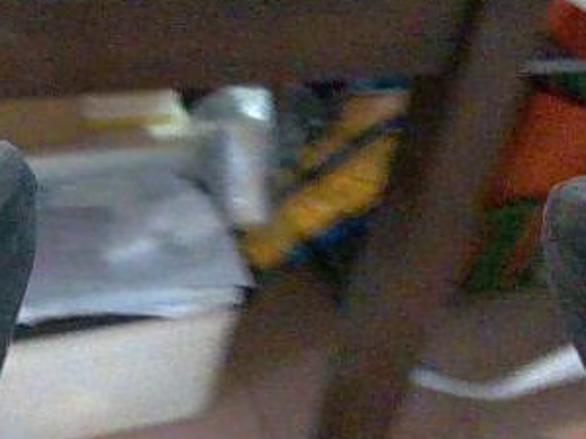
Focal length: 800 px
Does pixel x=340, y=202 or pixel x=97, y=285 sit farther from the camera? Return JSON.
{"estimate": "pixel x=340, y=202"}
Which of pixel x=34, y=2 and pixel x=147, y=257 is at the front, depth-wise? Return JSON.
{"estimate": "pixel x=34, y=2"}
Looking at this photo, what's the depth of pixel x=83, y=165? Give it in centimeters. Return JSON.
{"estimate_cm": 91.4}
